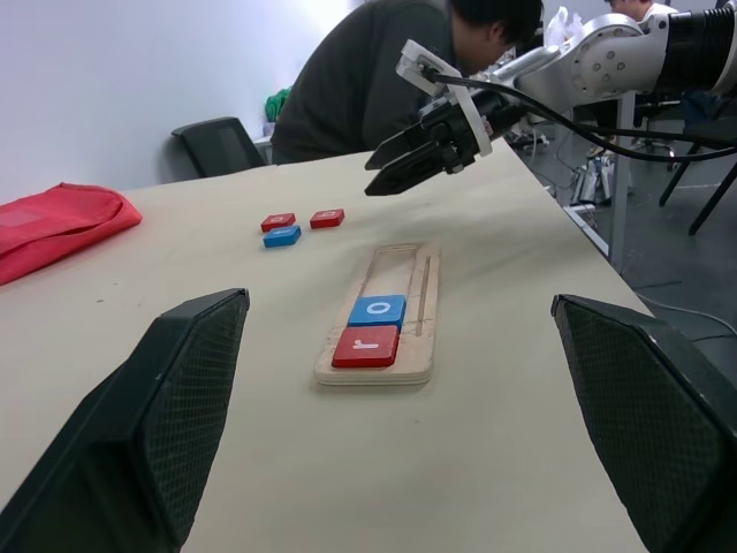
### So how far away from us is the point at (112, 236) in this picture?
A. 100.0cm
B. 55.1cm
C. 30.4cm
B

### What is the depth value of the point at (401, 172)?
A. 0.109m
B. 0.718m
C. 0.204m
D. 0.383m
D

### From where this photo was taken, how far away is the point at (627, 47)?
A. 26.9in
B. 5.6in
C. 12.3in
C

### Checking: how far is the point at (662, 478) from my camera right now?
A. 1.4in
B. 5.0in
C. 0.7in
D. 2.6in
D

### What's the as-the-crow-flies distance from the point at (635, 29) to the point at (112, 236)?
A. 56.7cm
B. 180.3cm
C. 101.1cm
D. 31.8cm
A

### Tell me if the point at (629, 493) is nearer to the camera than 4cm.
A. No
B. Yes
A

